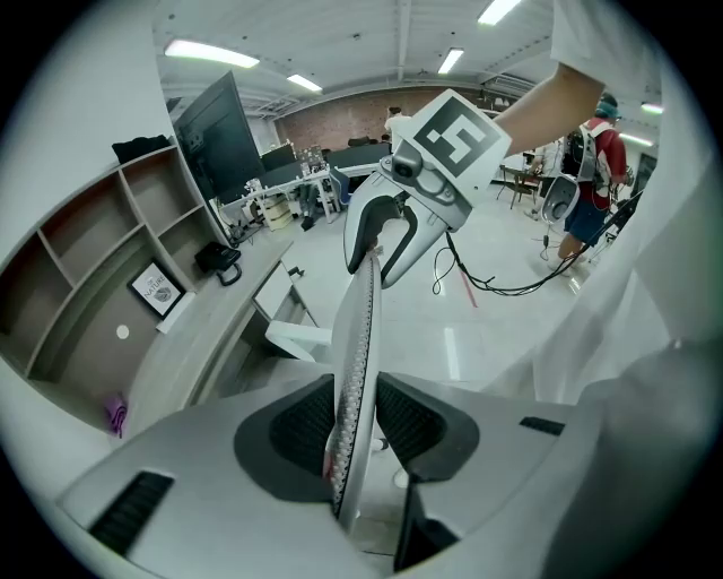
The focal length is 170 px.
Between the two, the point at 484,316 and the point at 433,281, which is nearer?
the point at 484,316

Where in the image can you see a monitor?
(221, 141)

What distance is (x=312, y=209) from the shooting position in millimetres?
2685

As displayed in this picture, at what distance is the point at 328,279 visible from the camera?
1.58 m

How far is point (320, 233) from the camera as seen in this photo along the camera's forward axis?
7.797 ft

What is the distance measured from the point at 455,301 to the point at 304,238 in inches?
83.47

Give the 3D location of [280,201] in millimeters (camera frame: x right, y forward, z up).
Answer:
(-1427, 2743, 1619)

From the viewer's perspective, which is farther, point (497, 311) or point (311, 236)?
point (311, 236)

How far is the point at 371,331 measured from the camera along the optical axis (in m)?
0.12

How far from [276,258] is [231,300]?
0.22m

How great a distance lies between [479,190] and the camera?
0.369ft

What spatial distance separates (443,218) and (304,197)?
10.186ft

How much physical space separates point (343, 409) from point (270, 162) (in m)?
3.07

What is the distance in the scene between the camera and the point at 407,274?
4.731 ft

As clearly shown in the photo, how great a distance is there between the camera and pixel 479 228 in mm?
1803

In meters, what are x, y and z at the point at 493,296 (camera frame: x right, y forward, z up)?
(1.020, 1.099, -0.049)

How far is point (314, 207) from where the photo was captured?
2.73 meters
